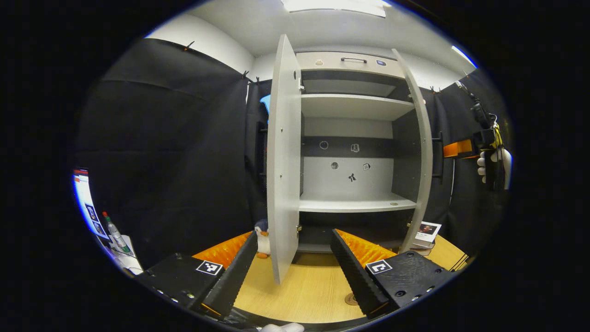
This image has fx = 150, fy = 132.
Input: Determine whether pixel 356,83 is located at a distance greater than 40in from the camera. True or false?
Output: false
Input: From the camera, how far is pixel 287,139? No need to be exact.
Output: 31cm
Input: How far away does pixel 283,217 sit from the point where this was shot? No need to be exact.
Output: 29cm
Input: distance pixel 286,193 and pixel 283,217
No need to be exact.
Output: 6cm
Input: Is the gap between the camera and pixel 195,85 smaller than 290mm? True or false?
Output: false
